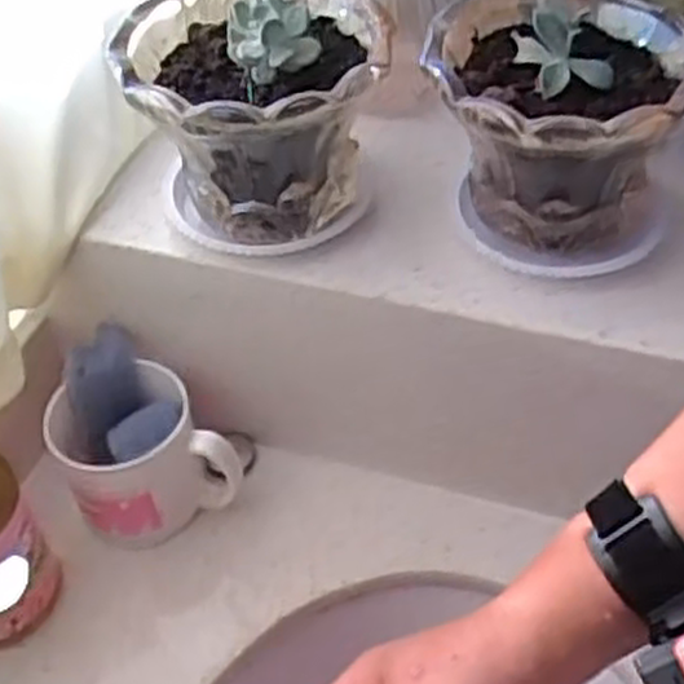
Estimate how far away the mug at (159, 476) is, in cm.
68.2
